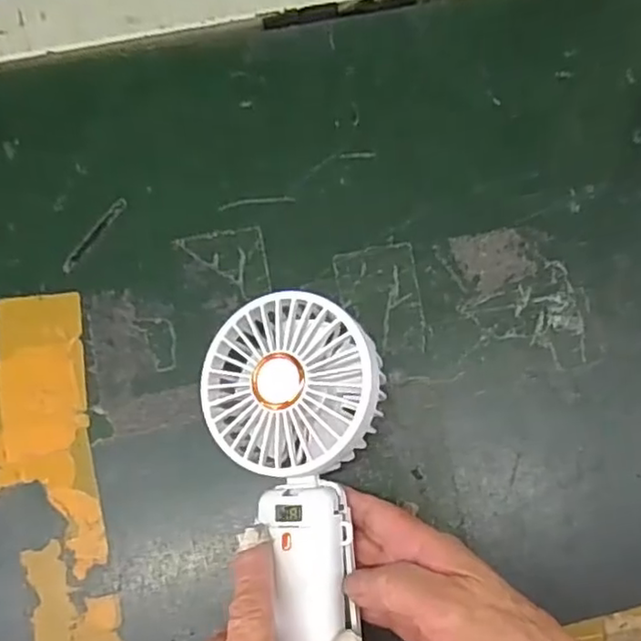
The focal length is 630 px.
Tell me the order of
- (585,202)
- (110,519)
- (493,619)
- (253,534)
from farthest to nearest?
(585,202)
(110,519)
(253,534)
(493,619)

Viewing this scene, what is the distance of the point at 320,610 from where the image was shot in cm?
27.5

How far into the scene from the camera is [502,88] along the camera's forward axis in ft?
1.32

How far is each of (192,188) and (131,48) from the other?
0.09m

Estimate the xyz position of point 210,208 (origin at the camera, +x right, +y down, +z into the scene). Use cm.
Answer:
(-5.8, -5.7, 39.0)

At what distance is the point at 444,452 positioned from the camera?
340 millimetres

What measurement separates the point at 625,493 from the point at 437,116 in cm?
24.4

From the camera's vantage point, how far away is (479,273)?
0.37 meters

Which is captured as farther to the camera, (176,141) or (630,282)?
(176,141)

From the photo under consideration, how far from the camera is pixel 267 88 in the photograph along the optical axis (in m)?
0.41

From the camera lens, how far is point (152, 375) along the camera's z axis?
1.193 ft

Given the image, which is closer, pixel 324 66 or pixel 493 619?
pixel 493 619

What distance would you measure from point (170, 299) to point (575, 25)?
29.1cm

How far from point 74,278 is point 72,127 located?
0.09 m

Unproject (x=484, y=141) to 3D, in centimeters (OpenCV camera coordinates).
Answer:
(9.9, -10.0, 39.3)

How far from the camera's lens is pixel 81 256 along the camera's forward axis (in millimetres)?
386

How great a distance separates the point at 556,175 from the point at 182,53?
224 millimetres

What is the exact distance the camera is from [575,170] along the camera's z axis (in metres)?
0.39

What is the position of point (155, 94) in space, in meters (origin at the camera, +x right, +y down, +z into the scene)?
(-0.088, -0.119, 0.409)

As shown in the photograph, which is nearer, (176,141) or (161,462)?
(161,462)

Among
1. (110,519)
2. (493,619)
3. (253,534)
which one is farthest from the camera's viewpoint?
(110,519)

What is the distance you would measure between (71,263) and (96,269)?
0.01 metres

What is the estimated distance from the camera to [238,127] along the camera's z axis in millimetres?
404
